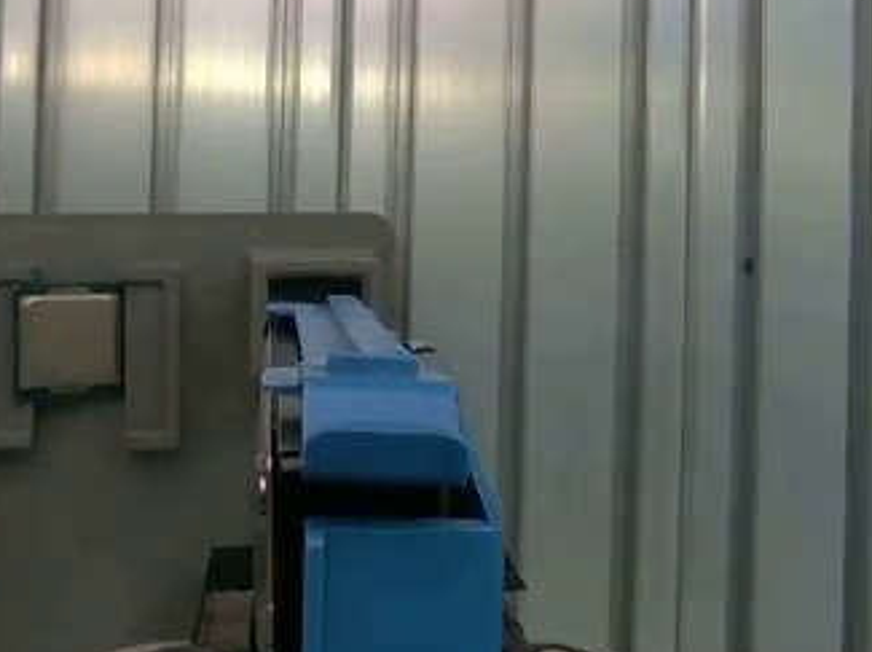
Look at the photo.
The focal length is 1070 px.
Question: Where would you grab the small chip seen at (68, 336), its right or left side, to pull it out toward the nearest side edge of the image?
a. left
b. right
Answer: a.

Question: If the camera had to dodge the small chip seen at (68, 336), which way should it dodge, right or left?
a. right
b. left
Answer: a.

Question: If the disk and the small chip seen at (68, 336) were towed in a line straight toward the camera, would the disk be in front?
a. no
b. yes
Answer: b.

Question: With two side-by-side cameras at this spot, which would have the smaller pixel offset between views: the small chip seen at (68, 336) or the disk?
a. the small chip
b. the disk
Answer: a.

